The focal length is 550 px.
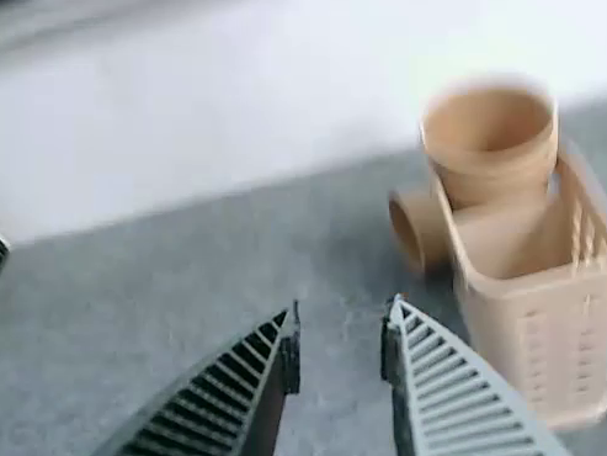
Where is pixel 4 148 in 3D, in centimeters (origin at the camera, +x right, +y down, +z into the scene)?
(-33.0, -8.8, 63.3)

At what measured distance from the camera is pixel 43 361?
0.519m

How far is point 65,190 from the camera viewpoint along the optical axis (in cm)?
66.3

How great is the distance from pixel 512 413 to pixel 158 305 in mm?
463

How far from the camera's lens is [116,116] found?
0.609 meters

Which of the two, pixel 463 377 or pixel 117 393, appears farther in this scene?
pixel 117 393

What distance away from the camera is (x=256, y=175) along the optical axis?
2.010 feet

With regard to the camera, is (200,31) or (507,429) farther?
(200,31)

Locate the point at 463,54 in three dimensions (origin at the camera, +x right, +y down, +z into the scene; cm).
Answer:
(16.6, -17.9, 57.4)

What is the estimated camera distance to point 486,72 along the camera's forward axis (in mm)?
576

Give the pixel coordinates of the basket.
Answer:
(539, 307)

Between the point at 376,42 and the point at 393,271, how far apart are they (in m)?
0.248

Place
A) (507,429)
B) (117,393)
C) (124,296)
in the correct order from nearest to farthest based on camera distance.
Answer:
(507,429)
(117,393)
(124,296)

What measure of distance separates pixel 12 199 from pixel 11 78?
0.162m

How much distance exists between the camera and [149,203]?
25.07 inches

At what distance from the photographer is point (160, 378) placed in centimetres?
46.2

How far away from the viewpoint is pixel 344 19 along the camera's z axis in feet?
1.786

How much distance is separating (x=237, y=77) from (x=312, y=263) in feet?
0.730
